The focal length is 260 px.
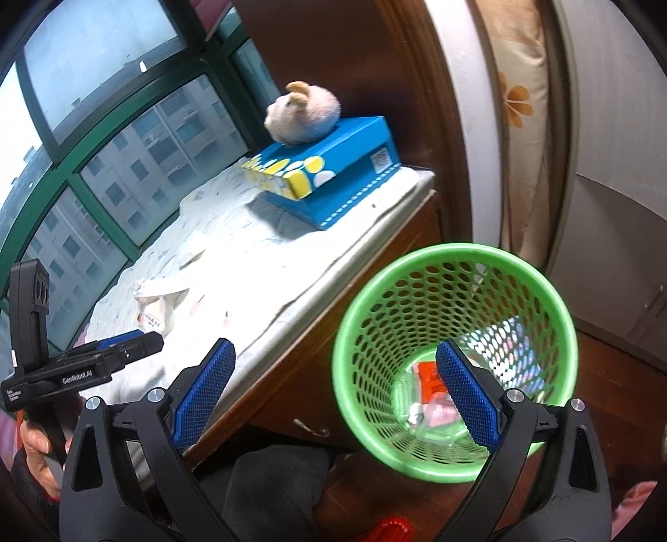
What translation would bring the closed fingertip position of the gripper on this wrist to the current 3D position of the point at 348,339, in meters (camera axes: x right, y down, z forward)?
(0.013, 0.038, 0.139)

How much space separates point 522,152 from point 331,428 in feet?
2.372

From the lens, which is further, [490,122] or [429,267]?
[490,122]

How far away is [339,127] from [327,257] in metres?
0.182

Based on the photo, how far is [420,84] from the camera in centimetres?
24.4

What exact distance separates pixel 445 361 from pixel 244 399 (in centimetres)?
23.4

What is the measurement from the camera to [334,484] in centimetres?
54.8

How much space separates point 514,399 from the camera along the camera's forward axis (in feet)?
0.202

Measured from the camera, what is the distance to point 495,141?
19.41 inches

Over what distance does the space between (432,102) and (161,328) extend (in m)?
0.488

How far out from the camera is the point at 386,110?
302 mm

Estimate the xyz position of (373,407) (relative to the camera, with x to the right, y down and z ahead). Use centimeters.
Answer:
(4.6, 16.8, 27.8)

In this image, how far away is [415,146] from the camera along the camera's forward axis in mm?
321

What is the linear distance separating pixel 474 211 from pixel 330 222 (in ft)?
1.288

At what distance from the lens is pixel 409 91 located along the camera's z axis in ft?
0.837

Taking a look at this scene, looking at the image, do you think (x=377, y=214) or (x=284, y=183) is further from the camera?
(x=377, y=214)

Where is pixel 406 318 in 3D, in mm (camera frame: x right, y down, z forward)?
(107, 75, 375)

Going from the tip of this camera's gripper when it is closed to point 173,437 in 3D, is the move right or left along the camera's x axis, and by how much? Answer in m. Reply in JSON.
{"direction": "left", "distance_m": 0.049}

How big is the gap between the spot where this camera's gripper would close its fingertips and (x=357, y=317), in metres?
0.158

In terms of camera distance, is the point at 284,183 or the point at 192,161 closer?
the point at 284,183

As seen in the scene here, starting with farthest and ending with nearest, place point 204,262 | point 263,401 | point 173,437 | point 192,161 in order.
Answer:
point 192,161, point 204,262, point 263,401, point 173,437

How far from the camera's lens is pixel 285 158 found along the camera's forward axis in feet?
1.027

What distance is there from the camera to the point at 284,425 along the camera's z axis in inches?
12.54

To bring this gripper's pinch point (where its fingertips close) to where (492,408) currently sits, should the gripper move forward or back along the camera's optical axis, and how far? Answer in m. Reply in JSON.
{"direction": "back", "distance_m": 0.067}

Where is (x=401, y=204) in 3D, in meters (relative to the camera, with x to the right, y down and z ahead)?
(0.083, -0.082, 0.309)

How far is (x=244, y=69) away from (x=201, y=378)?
0.997 m

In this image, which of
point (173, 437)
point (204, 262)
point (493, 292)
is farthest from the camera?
point (204, 262)
